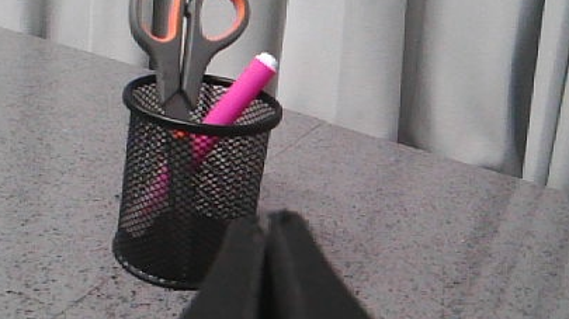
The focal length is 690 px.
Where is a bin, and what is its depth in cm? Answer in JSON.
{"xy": [190, 180], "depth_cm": 35.7}
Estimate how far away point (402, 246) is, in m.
0.456
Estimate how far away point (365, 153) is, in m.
0.608
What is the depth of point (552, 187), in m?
0.618
